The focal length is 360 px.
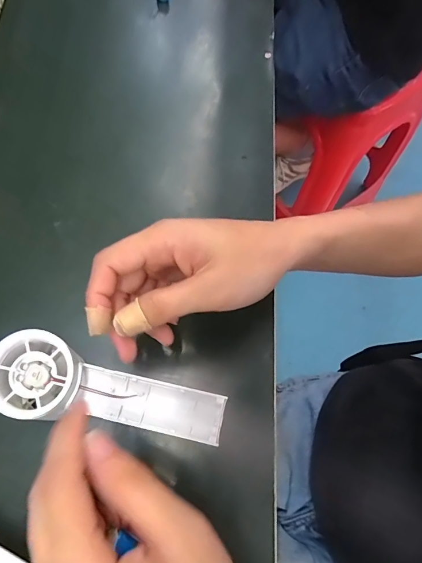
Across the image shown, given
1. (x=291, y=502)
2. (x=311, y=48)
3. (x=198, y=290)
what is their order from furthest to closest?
(x=311, y=48), (x=291, y=502), (x=198, y=290)

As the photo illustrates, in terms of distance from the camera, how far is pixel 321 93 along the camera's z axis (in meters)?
0.73

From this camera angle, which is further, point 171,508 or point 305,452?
point 305,452

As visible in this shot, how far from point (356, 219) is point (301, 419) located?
0.25m

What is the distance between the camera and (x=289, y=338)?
0.61 meters

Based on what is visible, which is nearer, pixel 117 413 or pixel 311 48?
pixel 117 413

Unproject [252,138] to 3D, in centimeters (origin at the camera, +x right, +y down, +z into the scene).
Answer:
(3.8, -13.5, 37.7)

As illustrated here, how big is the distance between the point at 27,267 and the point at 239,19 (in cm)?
38.8

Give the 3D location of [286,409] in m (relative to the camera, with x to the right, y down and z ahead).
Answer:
(0.090, 0.156, 0.421)

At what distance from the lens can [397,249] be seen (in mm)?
311

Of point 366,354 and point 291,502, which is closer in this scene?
point 291,502

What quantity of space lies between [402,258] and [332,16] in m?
0.55

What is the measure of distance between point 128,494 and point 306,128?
937 mm

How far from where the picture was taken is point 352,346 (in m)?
0.58

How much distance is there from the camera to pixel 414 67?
0.73 m

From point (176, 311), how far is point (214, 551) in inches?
4.70

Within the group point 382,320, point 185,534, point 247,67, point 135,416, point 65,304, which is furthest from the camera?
point 382,320

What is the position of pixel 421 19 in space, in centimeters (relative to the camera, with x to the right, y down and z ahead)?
(33.2, -40.9, 67.1)

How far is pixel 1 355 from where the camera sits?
8.69 inches

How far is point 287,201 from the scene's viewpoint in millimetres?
1109

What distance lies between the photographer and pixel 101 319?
203 mm

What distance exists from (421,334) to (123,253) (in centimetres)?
50.4

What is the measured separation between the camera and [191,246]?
0.21 m
